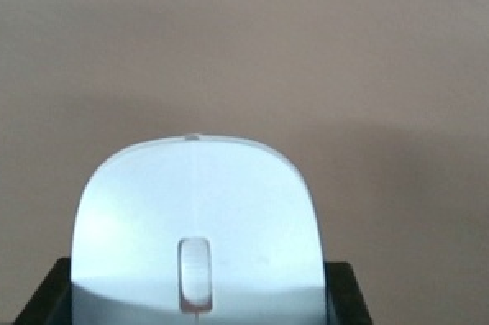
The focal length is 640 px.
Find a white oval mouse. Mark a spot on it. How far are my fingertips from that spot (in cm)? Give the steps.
Where the fingertips would meet: pixel (203, 313), depth ≈ 16.4 cm
White oval mouse: pixel (199, 274), depth ≈ 13.3 cm
Ahead = object depth - fingertip depth = 13.3 - 16.4 = -3.1 cm
Right of the fingertips ≈ 0.1 cm
Down from the fingertips ≈ -2.0 cm
Straight-line distance = sqrt(ahead^2 + right^2 + down^2) = sqrt((-3.1)^2 + 0.1^2 + (-2.0)^2) = 3.7 cm
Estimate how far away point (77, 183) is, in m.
0.253
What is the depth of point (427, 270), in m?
0.235
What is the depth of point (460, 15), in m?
0.223
